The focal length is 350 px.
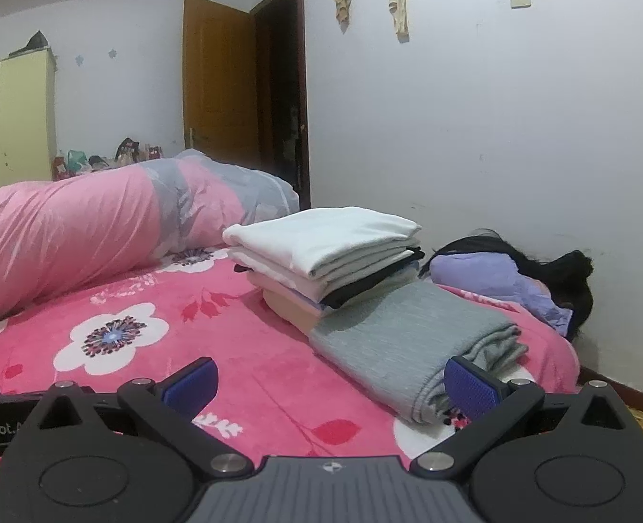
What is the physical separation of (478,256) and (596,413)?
754 millimetres

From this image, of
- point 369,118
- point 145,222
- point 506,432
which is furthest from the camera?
point 369,118

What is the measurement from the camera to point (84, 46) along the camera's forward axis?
1.80 meters

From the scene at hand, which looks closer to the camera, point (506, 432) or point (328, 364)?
point (506, 432)

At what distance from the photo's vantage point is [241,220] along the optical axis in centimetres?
106.7

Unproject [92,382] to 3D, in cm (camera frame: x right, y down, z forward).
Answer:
(-36.2, 18.5, 45.3)

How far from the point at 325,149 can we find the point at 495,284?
1571 mm

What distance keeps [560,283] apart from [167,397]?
934mm

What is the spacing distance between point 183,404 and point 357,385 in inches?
14.62

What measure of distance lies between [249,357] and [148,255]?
0.53 m

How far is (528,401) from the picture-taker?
0.07m

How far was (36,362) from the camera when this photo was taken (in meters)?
0.49

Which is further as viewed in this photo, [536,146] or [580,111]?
[536,146]

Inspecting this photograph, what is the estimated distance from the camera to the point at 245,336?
1.922 ft

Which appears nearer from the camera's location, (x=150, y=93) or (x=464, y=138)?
(x=464, y=138)

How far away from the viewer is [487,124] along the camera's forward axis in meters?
1.16

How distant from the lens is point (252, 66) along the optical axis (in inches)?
97.87

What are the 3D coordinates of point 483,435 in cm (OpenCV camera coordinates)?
(3.3, 3.6, 6.2)

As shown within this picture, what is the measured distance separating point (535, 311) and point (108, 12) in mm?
3062

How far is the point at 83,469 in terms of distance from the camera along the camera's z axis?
0.150 ft

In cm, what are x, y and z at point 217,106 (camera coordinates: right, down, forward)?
(-74.7, -110.8, 230.7)

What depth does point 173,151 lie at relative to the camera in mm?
2446

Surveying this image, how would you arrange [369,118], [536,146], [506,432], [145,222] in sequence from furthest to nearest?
1. [369,118]
2. [536,146]
3. [145,222]
4. [506,432]
